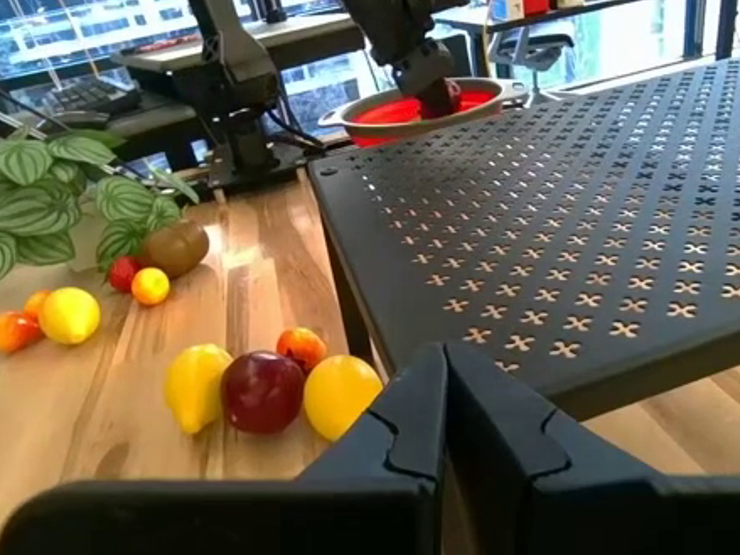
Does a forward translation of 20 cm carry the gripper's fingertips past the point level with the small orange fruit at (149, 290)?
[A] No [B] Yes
A
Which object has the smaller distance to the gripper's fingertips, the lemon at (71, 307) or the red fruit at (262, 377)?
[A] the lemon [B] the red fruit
B
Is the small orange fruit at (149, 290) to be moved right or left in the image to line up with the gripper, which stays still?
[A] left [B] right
B
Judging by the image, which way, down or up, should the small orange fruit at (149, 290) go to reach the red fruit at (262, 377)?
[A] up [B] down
B
